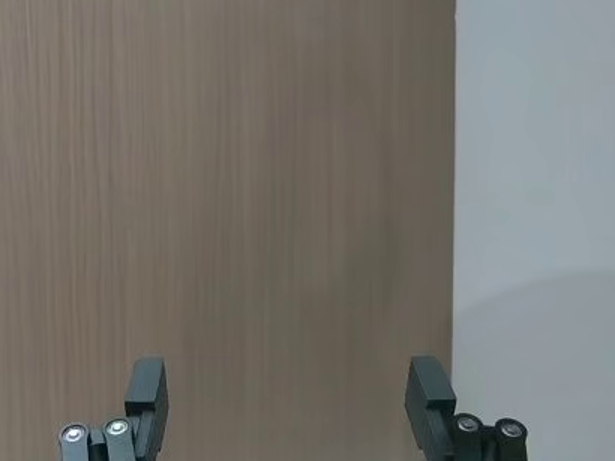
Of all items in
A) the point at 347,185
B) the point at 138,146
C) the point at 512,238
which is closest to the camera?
the point at 138,146

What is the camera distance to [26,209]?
0.994ft

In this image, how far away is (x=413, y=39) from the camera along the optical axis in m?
0.700

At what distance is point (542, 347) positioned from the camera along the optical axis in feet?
2.546

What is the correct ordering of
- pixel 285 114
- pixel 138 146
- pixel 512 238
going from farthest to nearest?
1. pixel 512 238
2. pixel 285 114
3. pixel 138 146

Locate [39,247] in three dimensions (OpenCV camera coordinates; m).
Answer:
(-0.145, 0.009, 0.310)

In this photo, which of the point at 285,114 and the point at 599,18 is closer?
the point at 285,114

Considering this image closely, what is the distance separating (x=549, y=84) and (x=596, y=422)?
422mm

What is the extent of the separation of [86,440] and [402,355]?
1.930ft

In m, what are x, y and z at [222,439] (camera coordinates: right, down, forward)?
(-0.065, 0.158, 0.438)

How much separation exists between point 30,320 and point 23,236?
0.046 m

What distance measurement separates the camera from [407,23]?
0.684m

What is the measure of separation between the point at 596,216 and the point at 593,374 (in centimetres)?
19.5

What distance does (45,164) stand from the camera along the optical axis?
312mm

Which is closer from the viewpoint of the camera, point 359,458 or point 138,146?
point 138,146

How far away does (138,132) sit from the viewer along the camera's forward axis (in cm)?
36.6

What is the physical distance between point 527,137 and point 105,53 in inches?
22.82

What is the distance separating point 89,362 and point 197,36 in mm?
229

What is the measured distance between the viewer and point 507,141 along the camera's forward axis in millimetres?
781

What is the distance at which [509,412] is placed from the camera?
0.804 metres

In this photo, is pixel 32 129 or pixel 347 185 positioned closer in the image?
pixel 32 129

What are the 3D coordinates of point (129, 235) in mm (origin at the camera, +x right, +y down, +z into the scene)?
(-111, 3, 361)

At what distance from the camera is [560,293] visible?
76.0 centimetres
